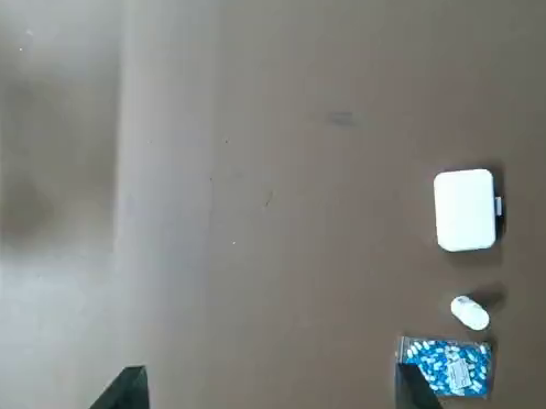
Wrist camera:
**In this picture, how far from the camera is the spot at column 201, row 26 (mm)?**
587

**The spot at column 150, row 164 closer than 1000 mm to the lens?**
yes

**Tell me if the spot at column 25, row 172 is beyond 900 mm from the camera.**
no

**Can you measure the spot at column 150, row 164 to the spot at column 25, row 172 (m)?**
0.173

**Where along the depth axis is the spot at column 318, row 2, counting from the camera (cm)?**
57.9

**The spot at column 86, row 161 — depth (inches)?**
23.9

